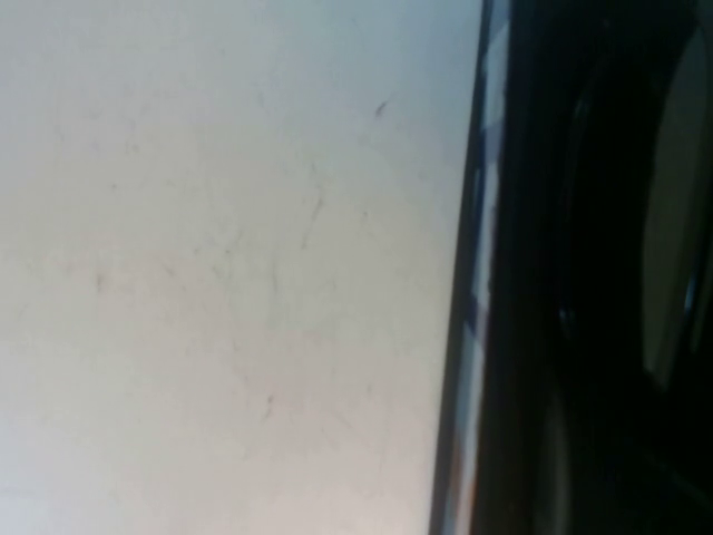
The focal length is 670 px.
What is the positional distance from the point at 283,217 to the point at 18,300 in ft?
0.21

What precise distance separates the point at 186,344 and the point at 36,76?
6.9 cm

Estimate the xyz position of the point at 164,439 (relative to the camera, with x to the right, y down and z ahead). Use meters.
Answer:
(-0.044, 0.037, 0.159)

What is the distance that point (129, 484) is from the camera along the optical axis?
0.16 meters

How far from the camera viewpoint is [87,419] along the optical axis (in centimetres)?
16.0

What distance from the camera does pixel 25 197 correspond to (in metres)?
0.15

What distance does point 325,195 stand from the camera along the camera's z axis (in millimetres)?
152

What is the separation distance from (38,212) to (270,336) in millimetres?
60

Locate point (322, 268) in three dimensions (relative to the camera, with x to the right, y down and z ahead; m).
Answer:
(-0.007, -0.003, 0.153)

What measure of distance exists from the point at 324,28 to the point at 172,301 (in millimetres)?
70

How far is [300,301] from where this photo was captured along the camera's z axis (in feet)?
0.51

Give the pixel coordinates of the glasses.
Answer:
(676, 223)

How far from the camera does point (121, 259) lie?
155 millimetres

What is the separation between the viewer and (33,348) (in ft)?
0.52

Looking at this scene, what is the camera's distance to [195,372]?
15.7 cm
